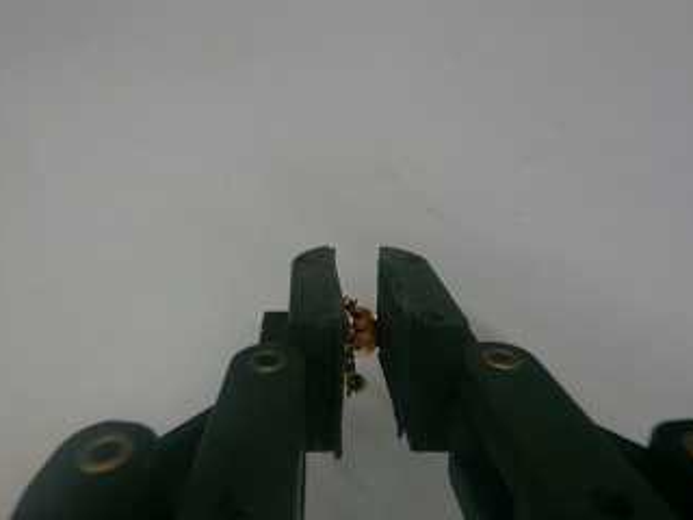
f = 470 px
**Question:** How far is the spot at x=211, y=239 from me, looking through this camera, in centimetres? Answer in JSON.
**Answer:** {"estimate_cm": 15.6}

**Question:** What is the depth value of the spot at x=228, y=178, in centimetres? Answer in JSON.
**Answer:** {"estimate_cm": 17.1}

**Question:** Estimate depth: the spot at x=592, y=85. Measure in centimetres. Answer in JSON.
**Answer:** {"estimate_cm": 18.8}

**Question:** distance from camera to the spot at x=596, y=352, in centimetres? Answer in JSON.
**Answer:** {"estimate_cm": 13.0}

